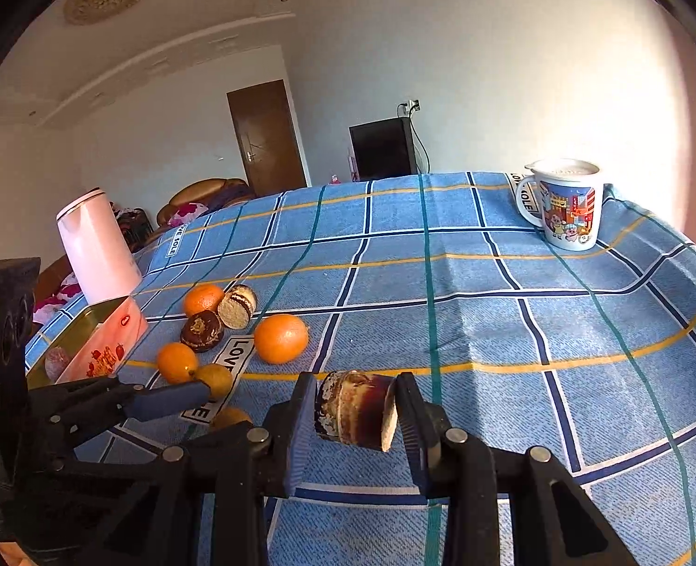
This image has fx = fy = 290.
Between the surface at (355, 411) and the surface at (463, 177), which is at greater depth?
Seen from the camera, of the surface at (355, 411) and the surface at (463, 177) the further one is the surface at (463, 177).
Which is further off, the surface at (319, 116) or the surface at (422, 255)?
Of the surface at (319, 116) and the surface at (422, 255), the one farther from the camera is the surface at (319, 116).
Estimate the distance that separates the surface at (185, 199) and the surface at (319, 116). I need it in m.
A string stretched from the surface at (185, 199) to the surface at (319, 116) would measure 2.06 metres.
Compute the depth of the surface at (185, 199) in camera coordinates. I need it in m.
From where the picture was taken, the surface at (185, 199) is about 3.34 metres away.
